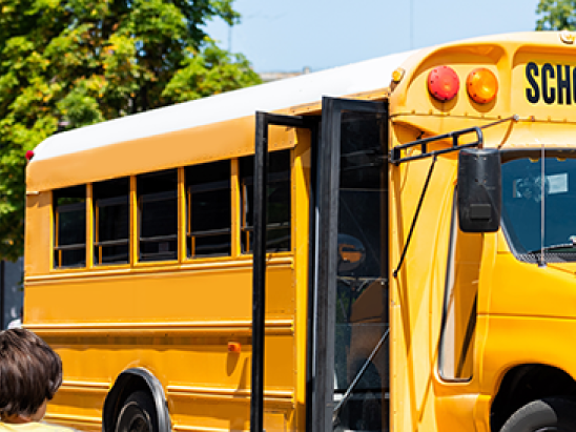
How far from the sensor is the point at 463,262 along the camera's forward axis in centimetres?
877

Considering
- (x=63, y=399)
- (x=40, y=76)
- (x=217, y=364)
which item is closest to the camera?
(x=217, y=364)

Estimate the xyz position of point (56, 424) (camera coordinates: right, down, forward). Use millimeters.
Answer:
(-2082, 1869, 12933)

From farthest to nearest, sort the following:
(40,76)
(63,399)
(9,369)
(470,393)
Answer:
(40,76) > (63,399) > (470,393) > (9,369)

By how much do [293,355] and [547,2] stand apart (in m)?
23.2

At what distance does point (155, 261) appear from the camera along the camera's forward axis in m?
11.2

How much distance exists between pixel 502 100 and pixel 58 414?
18.0 ft

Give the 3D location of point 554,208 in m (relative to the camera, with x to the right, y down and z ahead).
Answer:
(1.58, -0.04, 8.58)

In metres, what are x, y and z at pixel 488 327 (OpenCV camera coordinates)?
(1.18, 0.66, 8.53)

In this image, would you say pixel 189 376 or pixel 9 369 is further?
pixel 189 376

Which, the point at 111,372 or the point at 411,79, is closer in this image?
the point at 411,79

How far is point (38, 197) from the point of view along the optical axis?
12995 millimetres

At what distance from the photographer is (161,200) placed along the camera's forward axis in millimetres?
11207

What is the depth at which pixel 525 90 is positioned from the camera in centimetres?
900

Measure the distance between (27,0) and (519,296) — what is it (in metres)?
23.1

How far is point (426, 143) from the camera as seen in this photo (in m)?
8.85

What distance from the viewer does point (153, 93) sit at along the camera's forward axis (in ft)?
97.2

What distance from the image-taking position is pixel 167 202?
36.5 ft

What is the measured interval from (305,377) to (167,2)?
70.3 feet

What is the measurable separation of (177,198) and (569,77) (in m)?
3.31

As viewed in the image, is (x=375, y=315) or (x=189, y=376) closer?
(x=375, y=315)

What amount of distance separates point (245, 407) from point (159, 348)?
4.39 ft

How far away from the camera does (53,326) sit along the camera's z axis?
1266 cm
